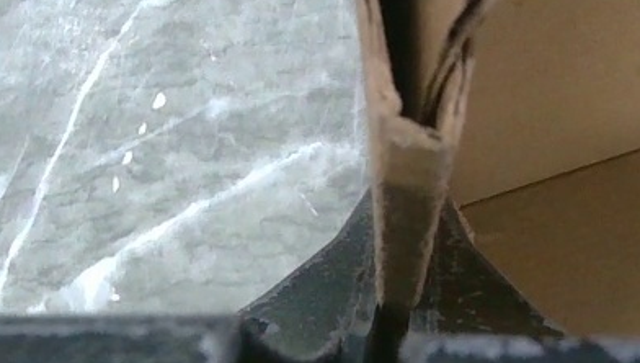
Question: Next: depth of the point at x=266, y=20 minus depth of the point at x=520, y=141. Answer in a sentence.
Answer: The point at x=266, y=20 is farther by 51mm.

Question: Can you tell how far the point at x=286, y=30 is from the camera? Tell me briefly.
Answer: Close to 245mm.

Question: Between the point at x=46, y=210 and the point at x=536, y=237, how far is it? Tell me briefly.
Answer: About 156mm apart.

